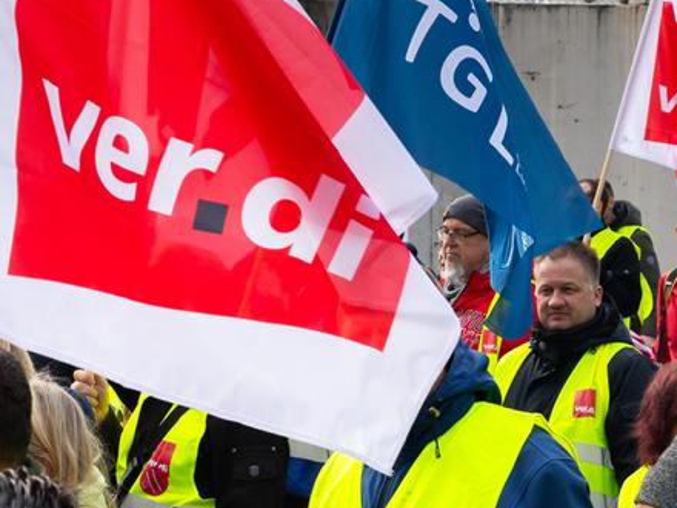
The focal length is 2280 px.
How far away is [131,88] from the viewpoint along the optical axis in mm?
4246

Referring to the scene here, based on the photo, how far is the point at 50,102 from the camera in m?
4.09

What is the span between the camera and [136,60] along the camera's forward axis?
429 cm

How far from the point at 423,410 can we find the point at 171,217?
1134 millimetres

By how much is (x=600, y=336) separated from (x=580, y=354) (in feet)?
0.33

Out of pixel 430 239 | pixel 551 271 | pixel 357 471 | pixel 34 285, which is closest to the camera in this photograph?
pixel 34 285

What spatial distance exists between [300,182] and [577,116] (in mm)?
14566

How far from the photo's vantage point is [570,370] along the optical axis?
7.69m

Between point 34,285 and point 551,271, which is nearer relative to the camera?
point 34,285

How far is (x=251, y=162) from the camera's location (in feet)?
14.2

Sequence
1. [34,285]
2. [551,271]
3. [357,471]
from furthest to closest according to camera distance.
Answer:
[551,271] > [357,471] > [34,285]

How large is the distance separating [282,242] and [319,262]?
8cm

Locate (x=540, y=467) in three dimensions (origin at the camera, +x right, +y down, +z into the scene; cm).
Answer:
(45, 48, 508)

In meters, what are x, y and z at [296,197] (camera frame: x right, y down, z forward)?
(-0.08, -0.11, 4.34)

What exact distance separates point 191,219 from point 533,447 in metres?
1.28

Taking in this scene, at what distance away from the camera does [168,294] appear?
13.5ft

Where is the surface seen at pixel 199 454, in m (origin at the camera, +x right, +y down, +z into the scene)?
(-0.39, 0.57, 6.53)

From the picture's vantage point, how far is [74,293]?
13.2 ft

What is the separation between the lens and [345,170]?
4391 mm

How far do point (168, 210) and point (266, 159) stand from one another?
0.89ft

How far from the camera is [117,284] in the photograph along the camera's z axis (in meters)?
4.08

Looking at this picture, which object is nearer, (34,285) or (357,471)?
(34,285)
